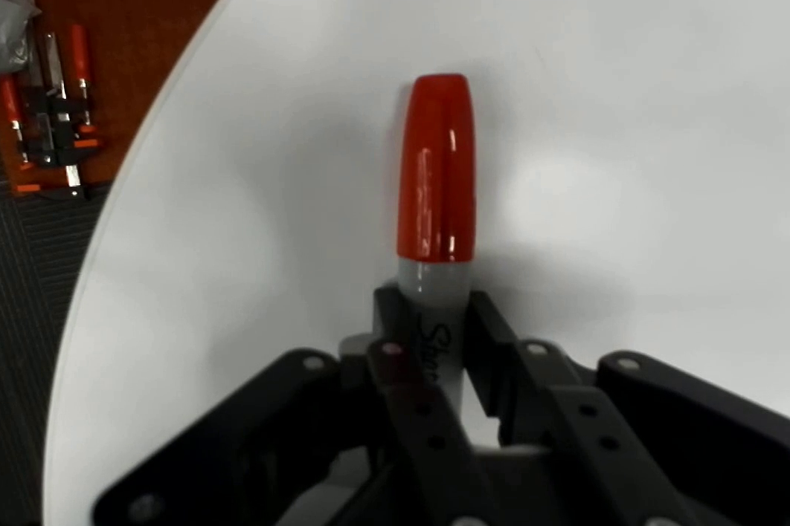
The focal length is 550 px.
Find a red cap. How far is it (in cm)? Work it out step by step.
Position in the image: (437, 177)
Edge pixels: (435, 262), (441, 74)
Size in pixels = sqrt((441 - 435)^2 + (262 - 74)^2) = 188 px
Actual size ≈ 5.1 cm
Distance from the camera = focal length * actual size / size in pixels = 550 * 5.1 / 188 = 14.9 cm
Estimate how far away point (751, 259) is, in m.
0.178
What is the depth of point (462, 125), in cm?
14.5
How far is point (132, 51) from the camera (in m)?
0.849
